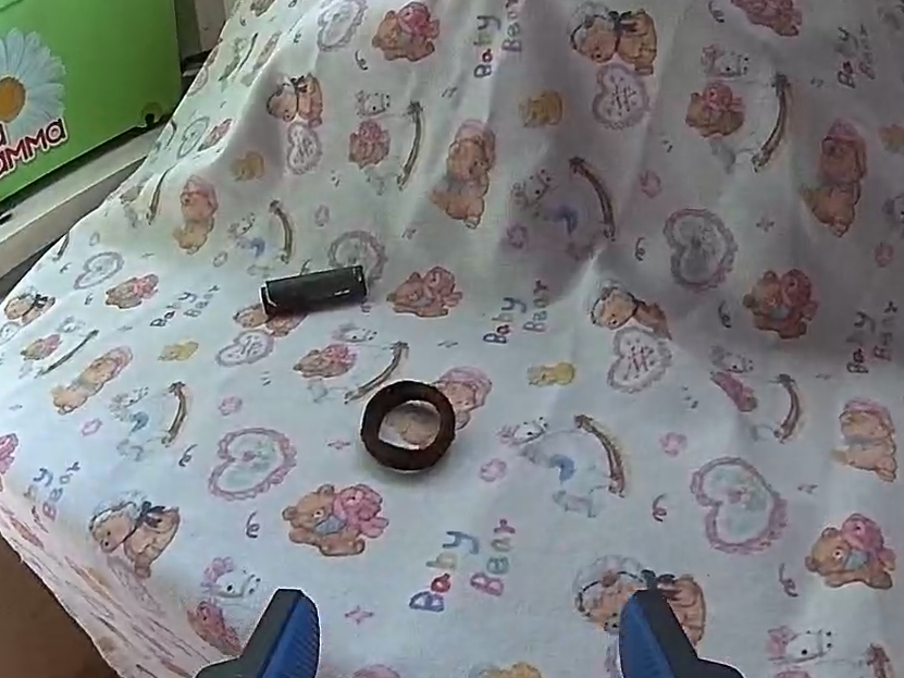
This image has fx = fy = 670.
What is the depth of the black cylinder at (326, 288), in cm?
31.0
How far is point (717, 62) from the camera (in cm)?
23.1
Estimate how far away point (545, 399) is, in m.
0.249
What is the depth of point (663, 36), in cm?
23.4
